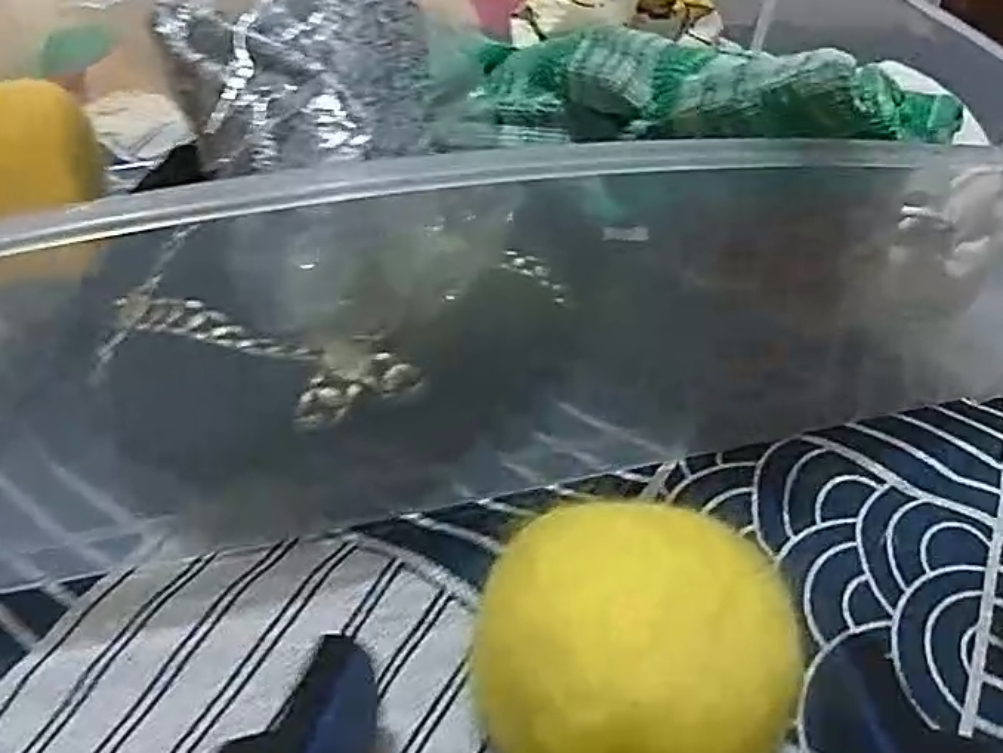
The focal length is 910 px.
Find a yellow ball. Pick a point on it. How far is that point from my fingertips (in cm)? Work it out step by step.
Where the fingertips would meet: pixel (603, 662), depth: about 13.1 cm
Yellow ball: pixel (639, 632), depth: about 11.4 cm
Ahead = object depth - fingertip depth = 11.4 - 13.1 = -1.7 cm
Right of the fingertips: about 0.5 cm
Down from the fingertips: about -0.8 cm
Total distance = sqrt(ahead^2 + right^2 + down^2) = sqrt((-1.7)^2 + 0.5^2 + (-0.8)^2) = 1.9 cm
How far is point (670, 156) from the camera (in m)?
0.13
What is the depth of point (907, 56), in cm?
23.2
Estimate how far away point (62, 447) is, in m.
0.12
